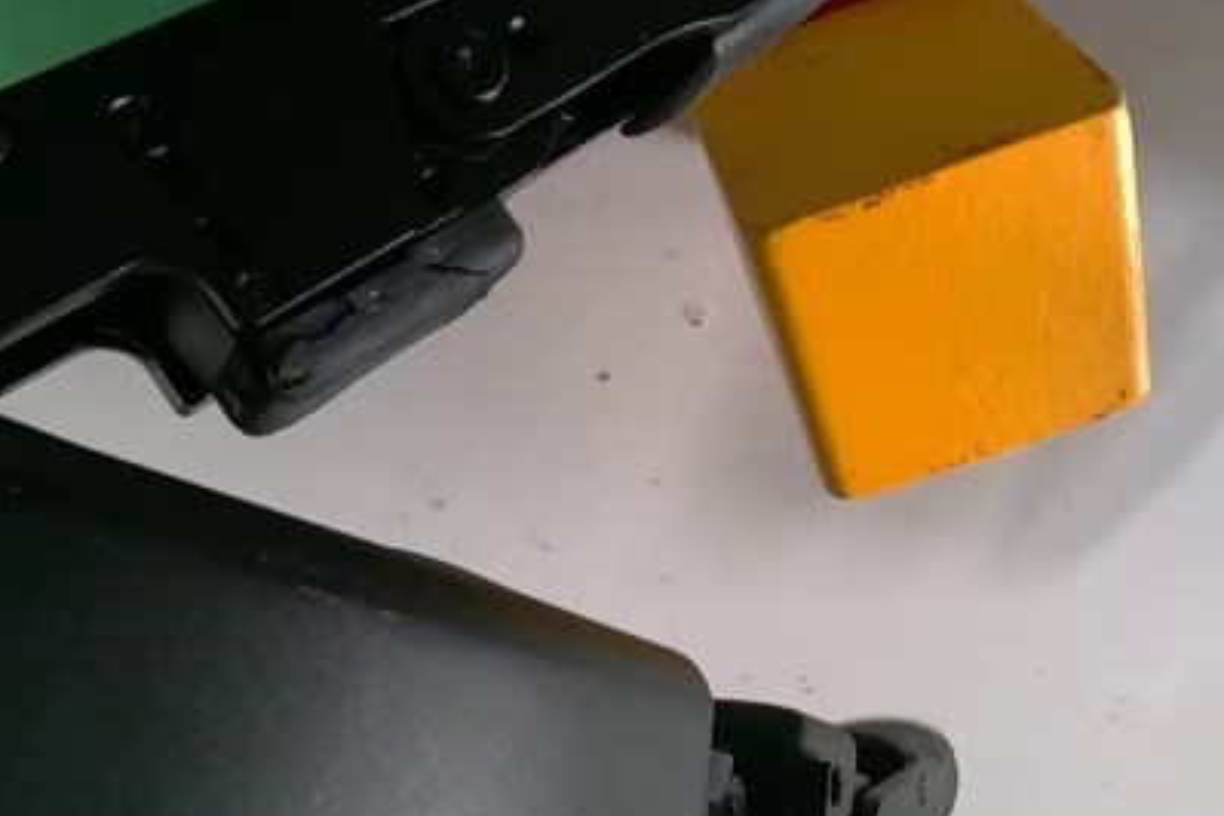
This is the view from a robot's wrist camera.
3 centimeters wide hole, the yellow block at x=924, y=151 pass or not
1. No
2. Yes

1. No

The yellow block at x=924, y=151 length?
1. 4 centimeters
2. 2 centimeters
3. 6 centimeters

3. 6 centimeters

